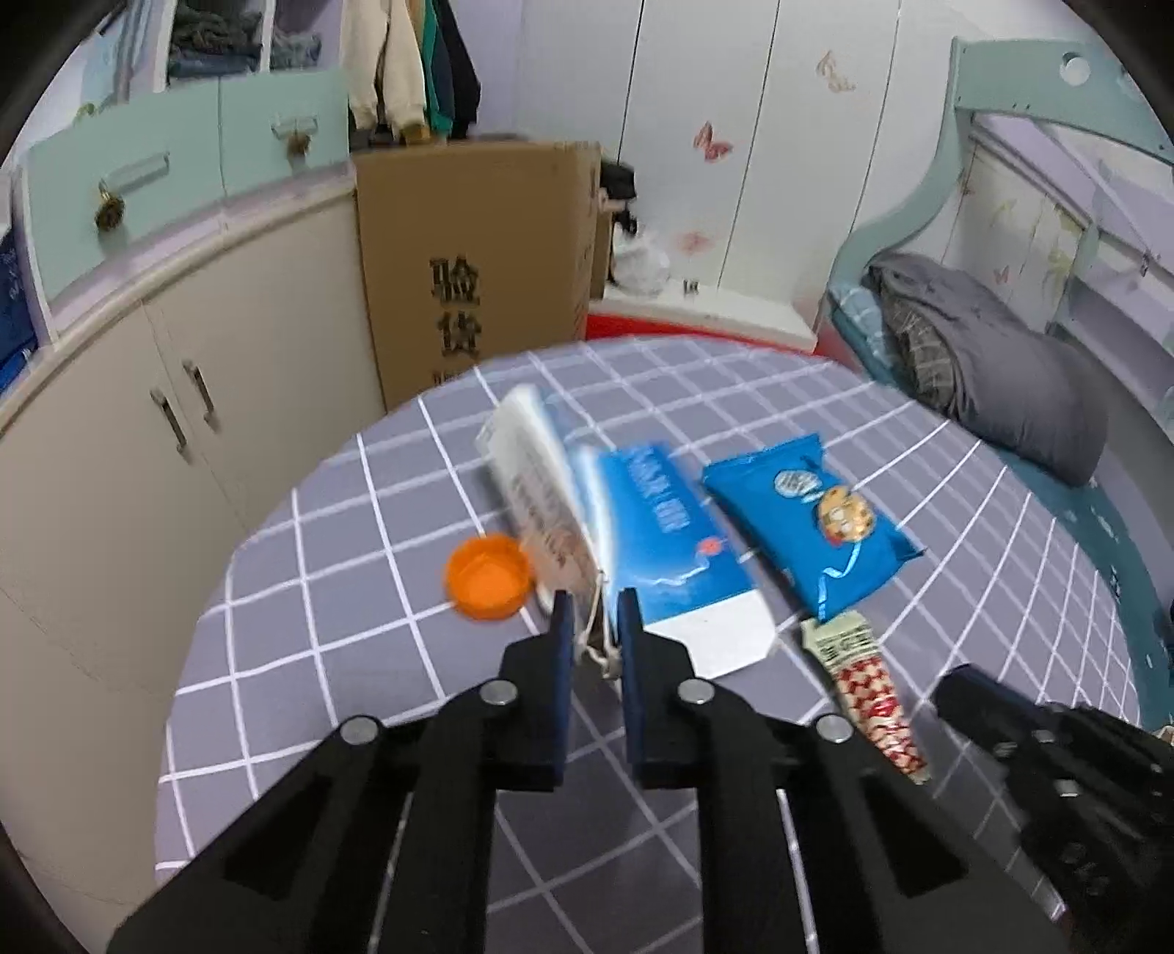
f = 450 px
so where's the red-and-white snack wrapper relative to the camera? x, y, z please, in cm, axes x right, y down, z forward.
[10.0, 6.7, 13.0]

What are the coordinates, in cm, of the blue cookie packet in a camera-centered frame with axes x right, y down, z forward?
[9.3, 1.0, 17.0]

